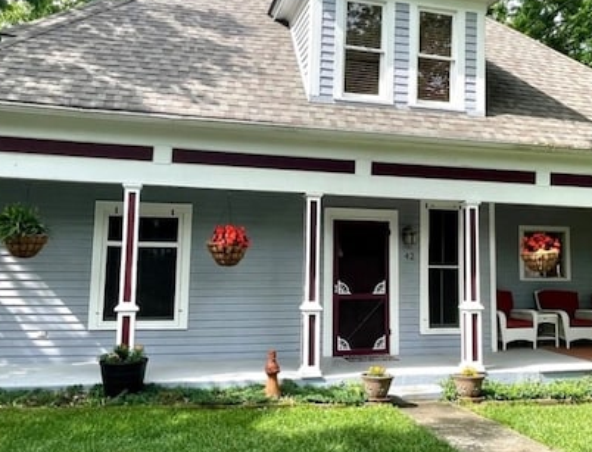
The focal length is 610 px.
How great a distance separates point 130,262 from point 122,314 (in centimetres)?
58

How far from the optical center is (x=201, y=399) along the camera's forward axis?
22.5 feet

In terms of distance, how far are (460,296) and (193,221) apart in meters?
3.97

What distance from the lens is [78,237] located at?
28.0 ft

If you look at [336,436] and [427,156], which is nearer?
[336,436]

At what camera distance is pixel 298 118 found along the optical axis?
299 inches

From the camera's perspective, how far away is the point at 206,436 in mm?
5510

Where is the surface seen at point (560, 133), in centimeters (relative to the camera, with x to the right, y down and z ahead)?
(375, -132, 839)

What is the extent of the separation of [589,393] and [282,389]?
150 inches

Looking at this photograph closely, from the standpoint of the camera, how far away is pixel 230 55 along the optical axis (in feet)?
28.4

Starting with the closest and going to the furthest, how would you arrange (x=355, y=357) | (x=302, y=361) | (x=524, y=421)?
(x=524, y=421)
(x=302, y=361)
(x=355, y=357)

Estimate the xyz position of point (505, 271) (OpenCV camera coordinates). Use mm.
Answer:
(3558, 769, 10172)

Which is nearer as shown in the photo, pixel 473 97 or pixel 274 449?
pixel 274 449

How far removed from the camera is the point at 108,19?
28.8 feet

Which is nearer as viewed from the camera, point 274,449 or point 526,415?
point 274,449

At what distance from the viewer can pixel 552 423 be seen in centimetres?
618

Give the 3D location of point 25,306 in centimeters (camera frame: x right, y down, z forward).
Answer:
(-354, 105, 830)

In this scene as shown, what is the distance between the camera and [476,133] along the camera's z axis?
26.3 ft

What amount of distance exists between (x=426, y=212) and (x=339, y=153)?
2.31 m

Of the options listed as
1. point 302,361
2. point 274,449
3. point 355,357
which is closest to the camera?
point 274,449

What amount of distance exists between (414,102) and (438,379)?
3.71m

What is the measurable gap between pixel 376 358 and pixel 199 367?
256 cm

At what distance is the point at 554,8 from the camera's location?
14.9m
